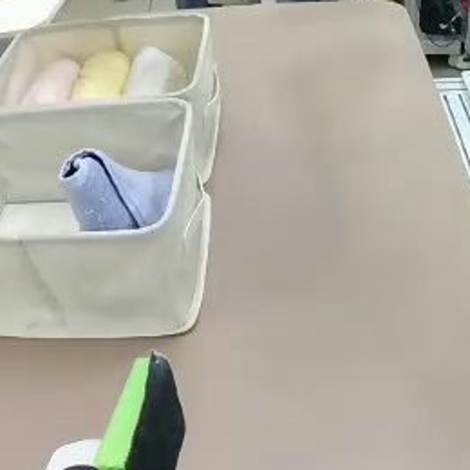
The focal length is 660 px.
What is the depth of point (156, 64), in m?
0.915
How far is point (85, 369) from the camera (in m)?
0.600
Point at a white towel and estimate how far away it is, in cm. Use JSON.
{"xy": [156, 65], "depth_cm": 91.0}
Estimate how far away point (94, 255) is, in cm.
55.9
